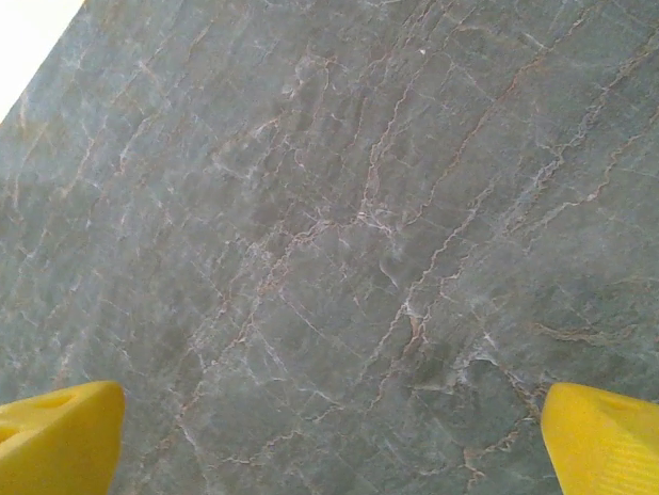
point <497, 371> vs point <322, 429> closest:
Point <497, 371>.
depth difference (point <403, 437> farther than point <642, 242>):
1.2 inches.
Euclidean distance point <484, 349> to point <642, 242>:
2.4 inches.
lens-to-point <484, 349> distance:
5.9 inches.
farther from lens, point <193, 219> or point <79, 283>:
Point <79, 283>.
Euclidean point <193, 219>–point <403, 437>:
6.1 inches.
